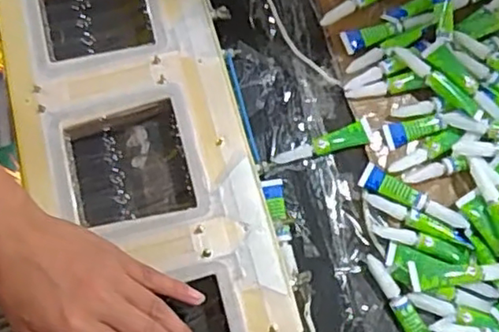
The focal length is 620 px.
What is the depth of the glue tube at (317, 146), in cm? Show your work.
Edges: (276, 164), (369, 125)
Actual size ≈ 8.1 cm
Apparent size = √((369 - 276)² + (164 - 125)²) = 101 px
Depth = focal length · actual size / apparent size = 620 · 8.1 / 101 = 49.7 cm
